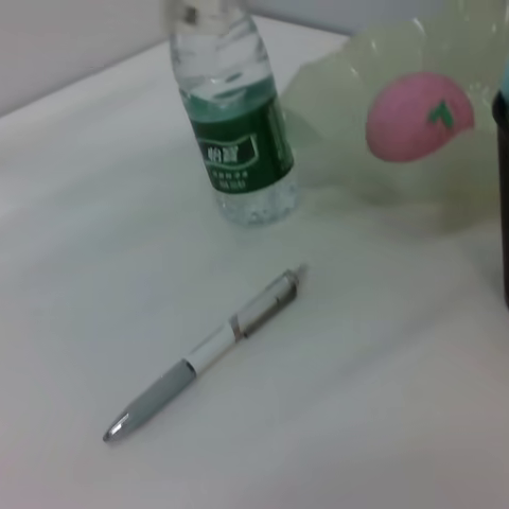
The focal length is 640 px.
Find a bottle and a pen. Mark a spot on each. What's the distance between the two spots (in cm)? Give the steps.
Bottle: pixel (221, 60), depth ≈ 37.5 cm
Pen: pixel (279, 294), depth ≈ 36.6 cm
Gap in the image plane ≈ 13.9 cm
Depth gap = 37.5 − 36.6 = 0.9 cm
Total distance = √(gap in the image plane² + depth gap²) = √(13.9² + 0.9²) = 13.9 cm
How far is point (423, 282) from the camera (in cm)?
35.3
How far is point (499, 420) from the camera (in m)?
0.274
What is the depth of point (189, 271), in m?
0.419
